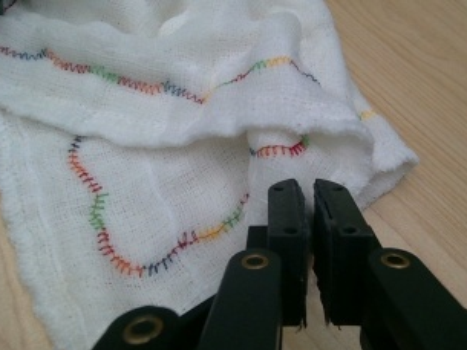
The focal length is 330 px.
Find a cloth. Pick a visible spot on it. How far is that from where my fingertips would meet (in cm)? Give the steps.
Where the fingertips would meet: pixel (304, 202), depth ~ 11.2 cm
Cloth: pixel (164, 104), depth ~ 13.1 cm
Forward = object depth - fingertip depth = 13.1 - 11.2 = 1.9 cm
Right of the fingertips ~ -5.3 cm
Down from the fingertips ~ -3.7 cm
Distance = sqrt(forward**2 + right**2 + down**2) = sqrt(1.9**2 + (-5.3)**2 + (-3.7)**2) = 6.7 cm
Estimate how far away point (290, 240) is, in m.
0.07
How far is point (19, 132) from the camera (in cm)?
13.4
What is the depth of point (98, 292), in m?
0.11
